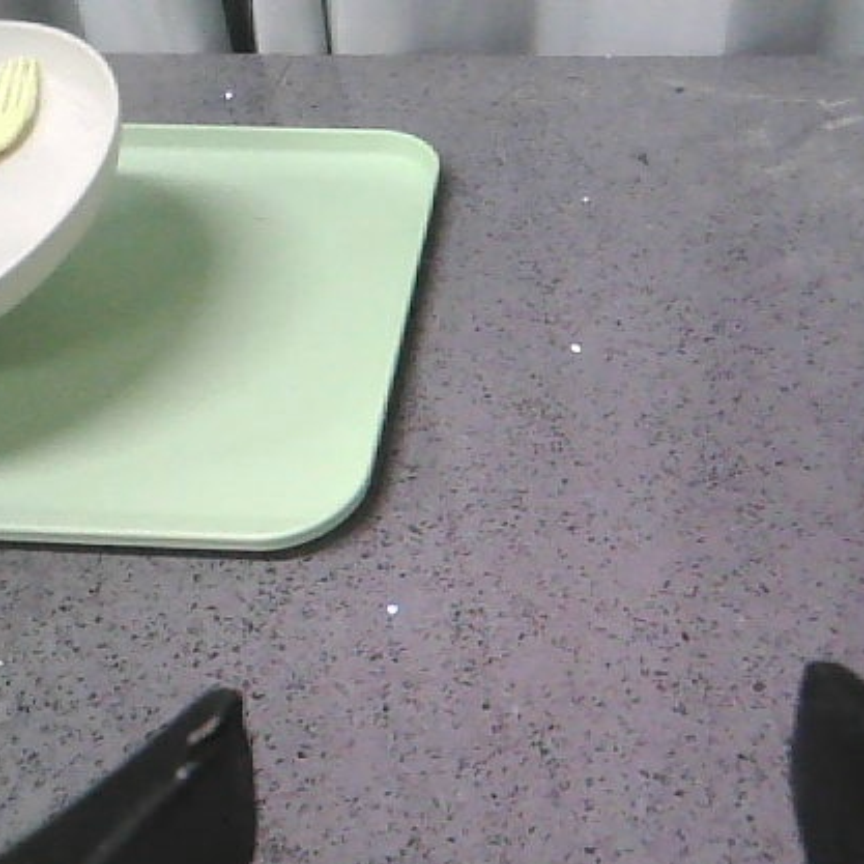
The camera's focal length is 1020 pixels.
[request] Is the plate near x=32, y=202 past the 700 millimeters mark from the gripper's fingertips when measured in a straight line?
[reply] no
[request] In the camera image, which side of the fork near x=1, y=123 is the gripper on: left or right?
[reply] right
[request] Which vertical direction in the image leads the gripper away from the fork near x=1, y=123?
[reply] down
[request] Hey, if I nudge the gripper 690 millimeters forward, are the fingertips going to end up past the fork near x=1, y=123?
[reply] yes
